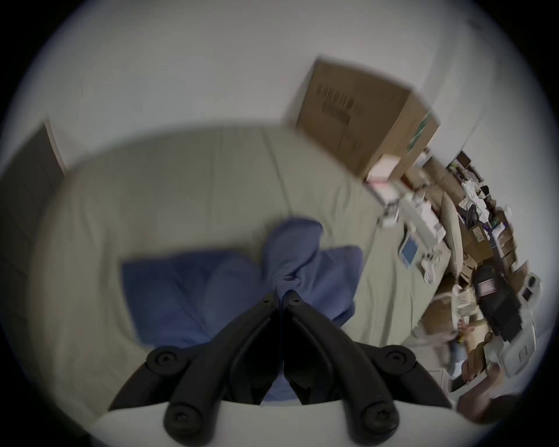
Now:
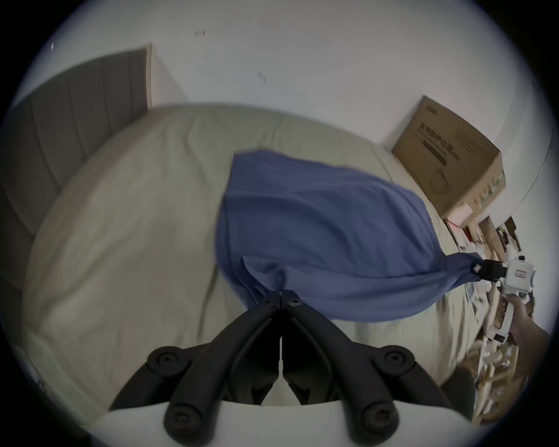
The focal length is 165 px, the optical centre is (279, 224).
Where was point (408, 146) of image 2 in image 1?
[313, 111]
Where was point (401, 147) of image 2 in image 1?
[305, 115]
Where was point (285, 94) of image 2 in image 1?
[164, 110]
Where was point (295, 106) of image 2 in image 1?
[178, 117]
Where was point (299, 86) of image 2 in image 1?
[174, 97]
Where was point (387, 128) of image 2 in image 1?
[284, 100]
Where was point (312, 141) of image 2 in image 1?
[175, 159]
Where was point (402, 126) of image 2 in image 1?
[302, 92]
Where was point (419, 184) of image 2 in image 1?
[328, 148]
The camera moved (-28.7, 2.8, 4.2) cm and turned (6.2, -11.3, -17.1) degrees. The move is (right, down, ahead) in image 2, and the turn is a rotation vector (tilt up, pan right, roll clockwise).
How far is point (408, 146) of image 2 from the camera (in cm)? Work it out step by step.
Same point in image 1: (313, 111)
Lens distortion: too large to triangulate
Estimated depth ≈ 75.9 cm
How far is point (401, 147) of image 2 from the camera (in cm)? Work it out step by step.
Same point in image 1: (305, 115)
Lens distortion: too large to triangulate
Estimated depth ≈ 82.2 cm
